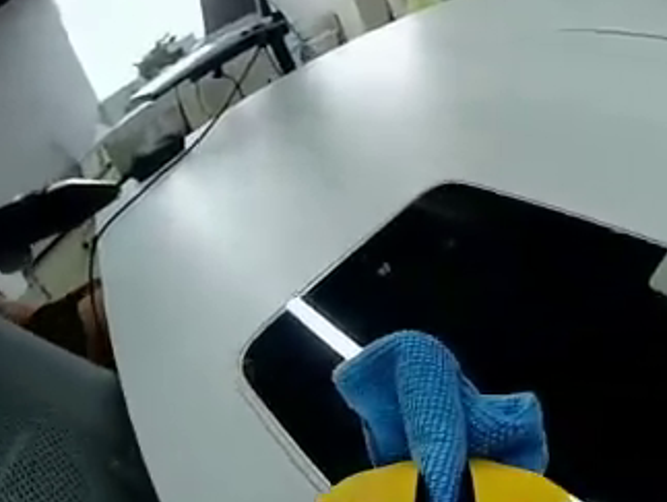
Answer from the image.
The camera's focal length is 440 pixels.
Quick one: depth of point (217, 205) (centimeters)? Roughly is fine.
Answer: about 39 cm
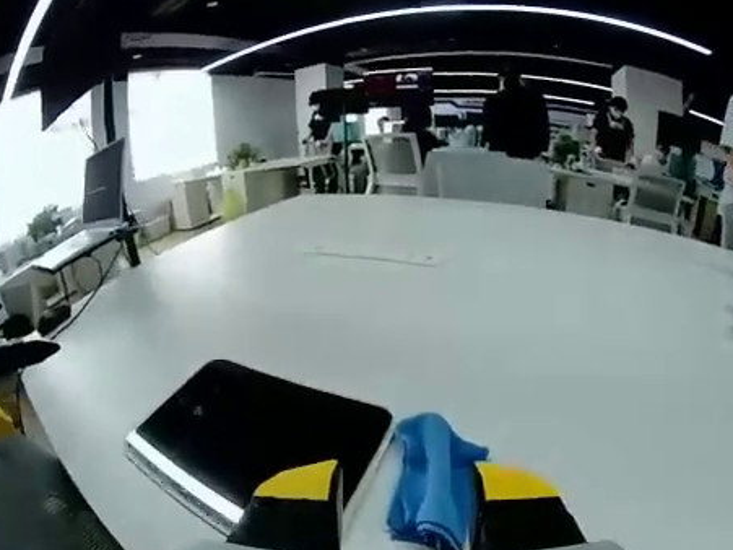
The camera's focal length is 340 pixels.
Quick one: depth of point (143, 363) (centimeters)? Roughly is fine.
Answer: about 37 cm
